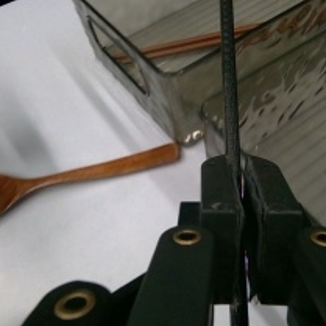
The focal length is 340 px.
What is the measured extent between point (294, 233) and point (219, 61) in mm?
159

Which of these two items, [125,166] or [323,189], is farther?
[125,166]

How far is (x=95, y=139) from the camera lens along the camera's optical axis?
28.0 cm

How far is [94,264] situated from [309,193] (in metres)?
0.149

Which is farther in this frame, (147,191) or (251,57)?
(147,191)

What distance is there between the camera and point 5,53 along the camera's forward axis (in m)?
0.361

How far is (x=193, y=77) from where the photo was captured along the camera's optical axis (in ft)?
0.670

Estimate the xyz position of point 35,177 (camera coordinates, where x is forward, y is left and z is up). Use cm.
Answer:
(27.0, 9.6, -1.1)

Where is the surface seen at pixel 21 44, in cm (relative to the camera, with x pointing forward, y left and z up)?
(36.5, 14.5, 12.2)

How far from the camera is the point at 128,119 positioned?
0.940ft

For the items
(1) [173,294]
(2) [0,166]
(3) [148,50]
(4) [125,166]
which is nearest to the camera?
(1) [173,294]

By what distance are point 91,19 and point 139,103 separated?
0.073 meters

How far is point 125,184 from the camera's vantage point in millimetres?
252

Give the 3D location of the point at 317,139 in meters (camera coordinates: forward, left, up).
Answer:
(0.243, -0.116, 0.018)

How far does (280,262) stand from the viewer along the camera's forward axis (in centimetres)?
7.0

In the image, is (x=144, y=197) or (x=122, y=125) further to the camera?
(x=122, y=125)

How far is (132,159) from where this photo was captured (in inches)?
10.11

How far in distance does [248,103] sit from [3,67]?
0.849ft

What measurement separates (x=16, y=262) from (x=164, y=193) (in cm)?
10.6

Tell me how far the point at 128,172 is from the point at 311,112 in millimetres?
149

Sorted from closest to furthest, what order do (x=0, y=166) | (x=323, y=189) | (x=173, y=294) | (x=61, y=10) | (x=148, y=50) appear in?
1. (x=173, y=294)
2. (x=323, y=189)
3. (x=0, y=166)
4. (x=148, y=50)
5. (x=61, y=10)

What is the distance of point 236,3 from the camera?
346 millimetres

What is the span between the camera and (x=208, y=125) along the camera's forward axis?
17.8cm
